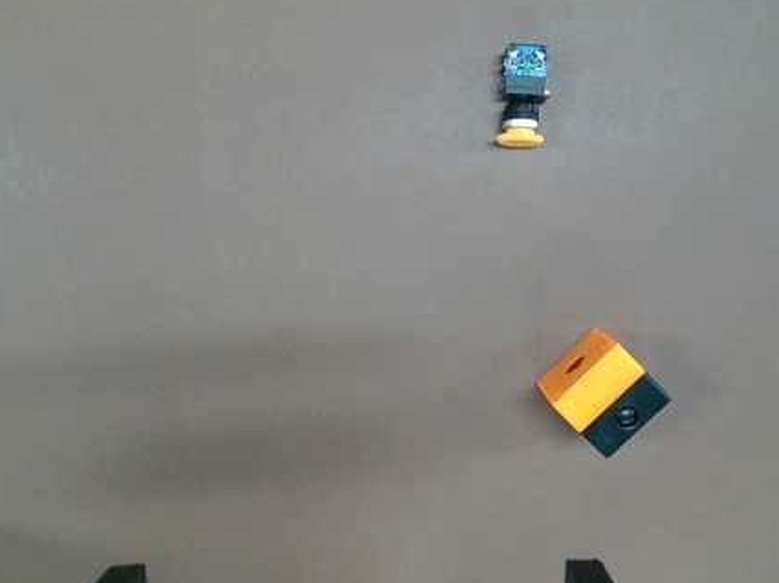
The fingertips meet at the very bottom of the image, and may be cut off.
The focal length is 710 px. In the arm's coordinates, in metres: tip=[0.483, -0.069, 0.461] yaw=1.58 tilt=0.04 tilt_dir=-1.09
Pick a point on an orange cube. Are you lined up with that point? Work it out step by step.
Orange cube: pixel (602, 393)
Where the gripper would land: (407, 312)
Offset right in the image ≈ 0.154 m
Offset up in the image ≈ -0.057 m
Image right, in the arm's axes = (cos(yaw), sin(yaw)) = (cos(1.58), sin(1.58)) = (-0.009, 1.000)
Image up, in the arm's axes = (-sin(yaw), cos(yaw)) = (-1.000, -0.009)
Move = offset right · image right + offset up · image up = 0.154 · (-0.009, 1.000) + (-0.057) · (-1.000, -0.009) = (0.056, 0.155) m
Goal = tip + move = (0.483, -0.069) + (0.056, 0.155) = (0.539, 0.086) m
Length of the move = √(0.056² + 0.155²) = 0.165 m
Lined up (within 0.02 m)? 0.165 ≥ 0.02, so no
